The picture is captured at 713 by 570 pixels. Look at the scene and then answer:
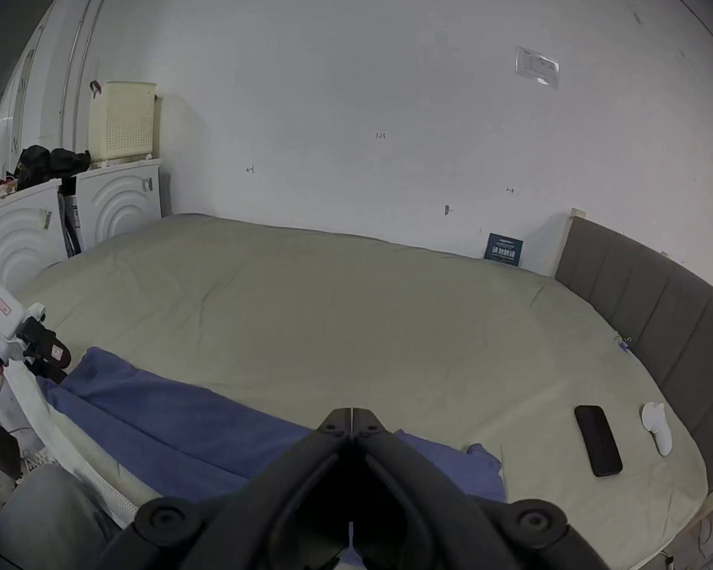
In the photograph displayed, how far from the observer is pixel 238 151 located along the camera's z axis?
1.19 metres

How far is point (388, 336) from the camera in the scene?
520 millimetres

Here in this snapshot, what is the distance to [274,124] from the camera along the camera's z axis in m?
1.11

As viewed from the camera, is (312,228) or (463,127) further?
(312,228)

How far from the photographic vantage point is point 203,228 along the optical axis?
41.48 inches

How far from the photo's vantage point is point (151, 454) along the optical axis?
0.673ft

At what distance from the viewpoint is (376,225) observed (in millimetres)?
1220

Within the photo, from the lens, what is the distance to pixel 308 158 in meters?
1.15

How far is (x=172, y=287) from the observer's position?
57.7 cm

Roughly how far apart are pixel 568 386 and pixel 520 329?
0.20 m

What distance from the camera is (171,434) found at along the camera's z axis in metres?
0.24

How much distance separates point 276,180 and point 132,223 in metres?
0.84

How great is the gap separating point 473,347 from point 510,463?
261 millimetres

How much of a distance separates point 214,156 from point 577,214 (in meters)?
1.84

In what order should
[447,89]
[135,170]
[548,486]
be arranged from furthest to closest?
[135,170] > [447,89] > [548,486]

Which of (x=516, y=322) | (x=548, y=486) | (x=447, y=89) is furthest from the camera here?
(x=447, y=89)

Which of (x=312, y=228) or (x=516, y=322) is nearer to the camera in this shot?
(x=516, y=322)

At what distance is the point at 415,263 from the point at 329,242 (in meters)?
0.34

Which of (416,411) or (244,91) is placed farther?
(244,91)

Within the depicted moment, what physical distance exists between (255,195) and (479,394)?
131.2 centimetres

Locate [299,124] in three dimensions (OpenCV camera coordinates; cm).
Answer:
(-26.4, -75.2, 109.2)

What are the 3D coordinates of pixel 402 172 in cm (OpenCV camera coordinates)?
(20.2, -49.7, 110.4)

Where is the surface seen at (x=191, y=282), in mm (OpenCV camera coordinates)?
(-429, -10, 612)
